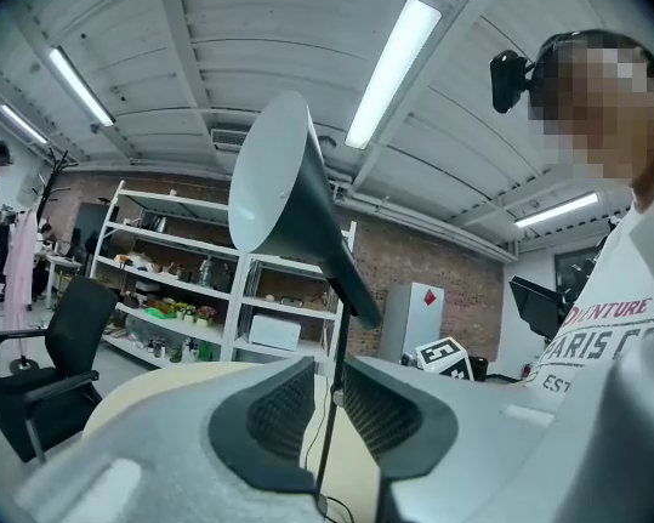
**Question:** In this picture, how far from the camera is pixel x=216, y=267?
1) 7 feet 2) 20 feet 3) 36 feet 4) 12 feet
**Answer:** 1

**Question:** How far does the camera sit from pixel x=204, y=310?
1) 12 feet 2) 5 feet
**Answer:** 2

**Question:** Relative to the pole at x=340, y=346, how far back does pixel x=388, y=129 sit?
1) 7 feet 2) 4 feet
**Answer:** 2

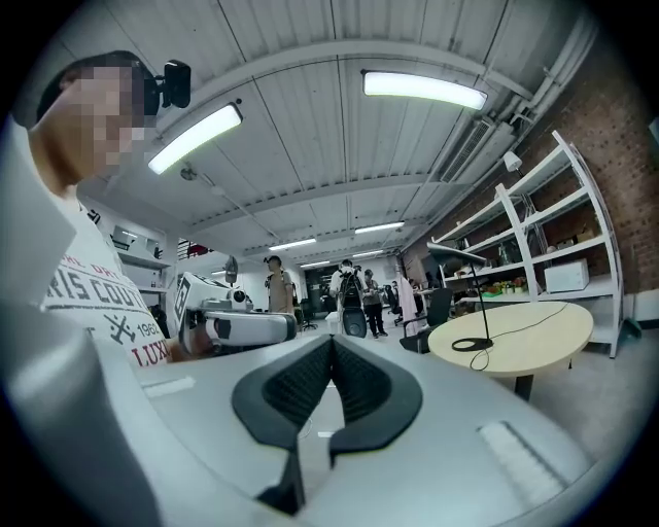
**Question:** In this picture, how far from the camera is the lamp at x=455, y=254?
1) 2 feet 2) 1 foot
**Answer:** 1

**Question:** How far does the camera sit from pixel x=387, y=161?
1) 4 feet 2) 7 feet 3) 3 feet
**Answer:** 2

**Question:** Relative to pixel x=396, y=145, how far back does pixel x=313, y=301 sit?
1) 18 feet 2) 27 feet 3) 12 feet 4) 40 feet
**Answer:** 3

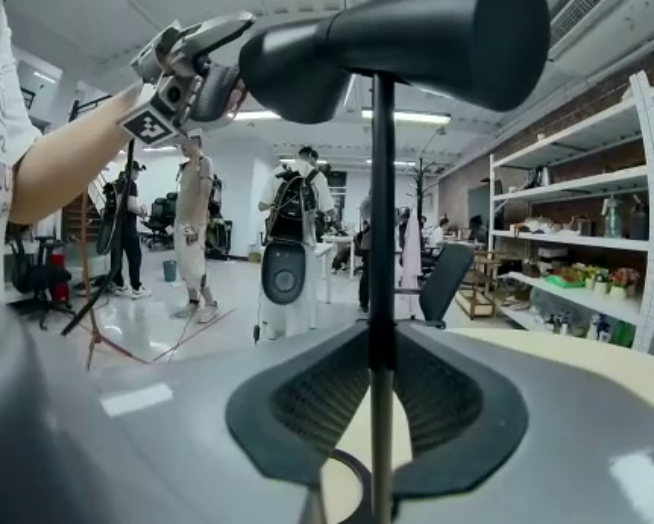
**Question:** In this picture, how far from the camera is pixel x=503, y=125?
1) 9 feet 2) 4 feet 3) 2 feet 4) 19 feet
**Answer:** 1

**Question:** How far does the camera sit from pixel x=238, y=195?
1) 17 feet 2) 4 feet 3) 9 feet
**Answer:** 1

**Question:** Relative to pixel x=569, y=52, how far back does pixel x=490, y=151 sit?
1) 8 feet 2) 4 feet
**Answer:** 1

